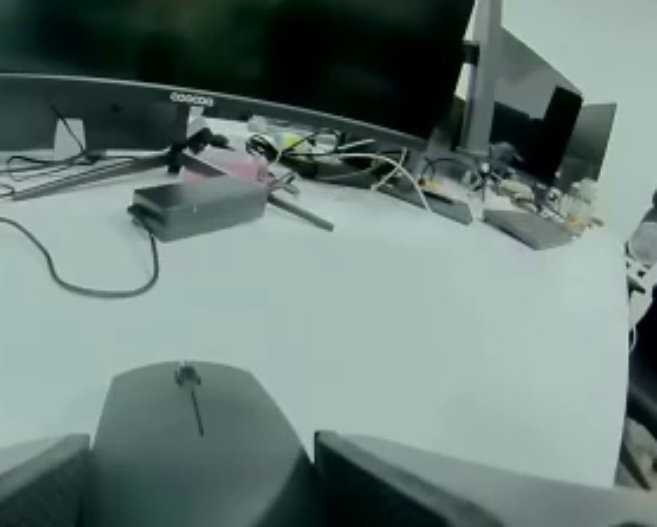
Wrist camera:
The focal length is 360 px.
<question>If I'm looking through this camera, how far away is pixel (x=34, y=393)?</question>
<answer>0.109 meters.</answer>
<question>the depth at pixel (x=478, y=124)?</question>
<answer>0.475 meters.</answer>
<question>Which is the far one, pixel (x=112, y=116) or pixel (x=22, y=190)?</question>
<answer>Pixel (x=112, y=116).</answer>
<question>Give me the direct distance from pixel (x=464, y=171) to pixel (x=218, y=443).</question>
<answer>1.207 meters.</answer>
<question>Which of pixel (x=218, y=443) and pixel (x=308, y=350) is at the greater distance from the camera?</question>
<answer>Pixel (x=308, y=350).</answer>
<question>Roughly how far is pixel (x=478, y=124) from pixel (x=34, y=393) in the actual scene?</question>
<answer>0.542 meters.</answer>
